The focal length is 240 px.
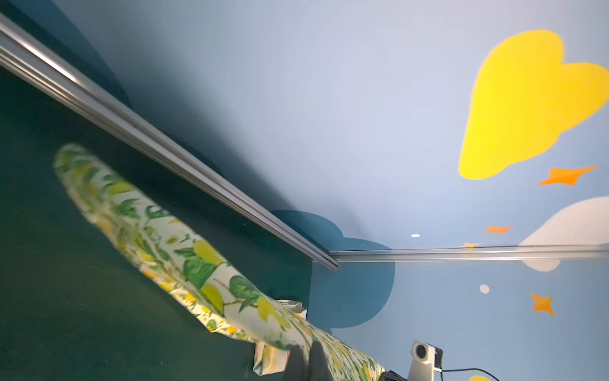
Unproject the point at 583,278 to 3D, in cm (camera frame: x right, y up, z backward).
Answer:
(73.2, -21.6, -60.3)

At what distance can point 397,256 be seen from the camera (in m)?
0.80

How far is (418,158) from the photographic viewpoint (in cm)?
37.8

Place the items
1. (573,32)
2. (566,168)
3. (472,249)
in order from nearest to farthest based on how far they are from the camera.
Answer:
(573,32) < (566,168) < (472,249)

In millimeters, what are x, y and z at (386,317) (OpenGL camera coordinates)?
(273, -397, -769)

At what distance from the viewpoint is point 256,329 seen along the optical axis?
12.3 centimetres

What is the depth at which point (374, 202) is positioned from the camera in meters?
0.53

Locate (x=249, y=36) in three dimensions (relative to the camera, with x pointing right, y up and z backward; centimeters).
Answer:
(-5.6, 14.4, -24.8)

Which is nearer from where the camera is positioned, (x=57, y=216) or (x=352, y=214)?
(x=57, y=216)

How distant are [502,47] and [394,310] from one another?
743mm

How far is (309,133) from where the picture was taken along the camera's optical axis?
36.2cm

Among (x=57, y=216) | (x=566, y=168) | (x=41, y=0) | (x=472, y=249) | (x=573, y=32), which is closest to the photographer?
(x=573, y=32)

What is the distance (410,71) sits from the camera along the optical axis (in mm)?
256

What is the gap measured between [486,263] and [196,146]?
2.741 ft

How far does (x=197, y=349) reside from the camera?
455 millimetres

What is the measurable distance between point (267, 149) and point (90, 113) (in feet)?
0.75

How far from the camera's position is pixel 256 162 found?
1.475 feet

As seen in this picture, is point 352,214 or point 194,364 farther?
point 352,214

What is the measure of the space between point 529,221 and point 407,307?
409 millimetres

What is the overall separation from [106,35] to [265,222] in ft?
1.31

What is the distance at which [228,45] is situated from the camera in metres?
0.26

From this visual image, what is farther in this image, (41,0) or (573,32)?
(41,0)

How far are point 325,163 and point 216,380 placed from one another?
1.570 feet
